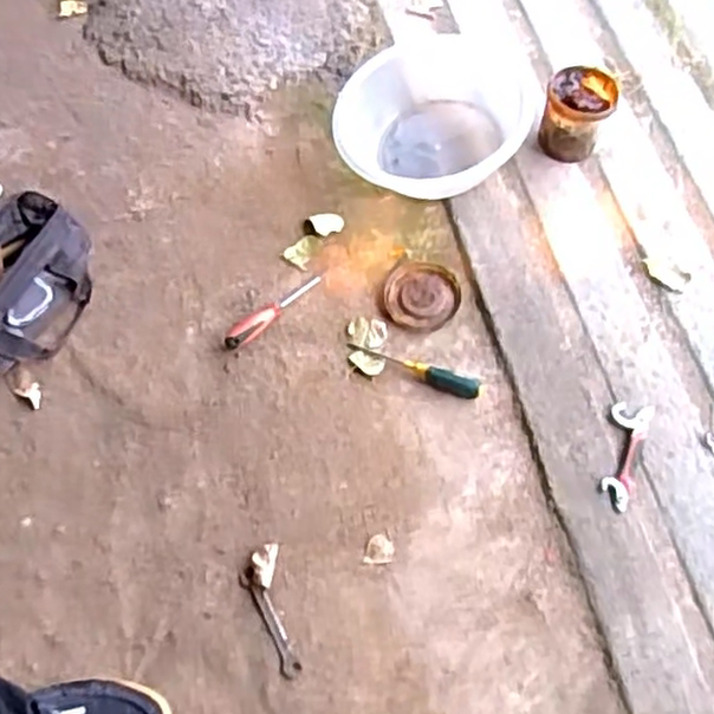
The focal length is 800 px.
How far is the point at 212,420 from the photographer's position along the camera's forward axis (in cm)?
124.3

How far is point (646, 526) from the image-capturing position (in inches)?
44.28

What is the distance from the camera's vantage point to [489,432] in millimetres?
1200

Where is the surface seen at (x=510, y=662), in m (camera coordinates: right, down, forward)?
(0.199, 0.396, 1.055)

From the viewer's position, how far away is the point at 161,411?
1.245 metres

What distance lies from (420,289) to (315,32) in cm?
59.1

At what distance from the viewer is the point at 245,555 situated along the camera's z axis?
113.6 cm

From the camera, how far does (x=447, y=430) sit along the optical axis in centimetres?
120.9

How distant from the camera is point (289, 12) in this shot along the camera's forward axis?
1.564 m

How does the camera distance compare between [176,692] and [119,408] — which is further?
[119,408]

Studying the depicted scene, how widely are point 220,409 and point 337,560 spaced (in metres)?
0.298

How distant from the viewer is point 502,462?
1.178 meters

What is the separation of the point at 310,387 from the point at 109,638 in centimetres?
45.0

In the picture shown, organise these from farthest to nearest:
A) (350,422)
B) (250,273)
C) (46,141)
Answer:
(46,141)
(250,273)
(350,422)

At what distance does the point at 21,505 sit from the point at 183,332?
35.1 cm

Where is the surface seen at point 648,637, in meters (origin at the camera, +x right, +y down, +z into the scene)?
(0.378, 0.363, 1.053)

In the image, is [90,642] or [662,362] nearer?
[90,642]

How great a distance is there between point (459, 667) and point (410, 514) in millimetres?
214

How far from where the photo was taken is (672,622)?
41.90 inches

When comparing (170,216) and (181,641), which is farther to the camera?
(170,216)

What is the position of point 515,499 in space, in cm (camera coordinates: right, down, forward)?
(22.7, 20.3, 115.4)

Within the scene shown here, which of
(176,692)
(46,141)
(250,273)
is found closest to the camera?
(176,692)

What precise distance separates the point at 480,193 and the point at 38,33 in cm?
98.9
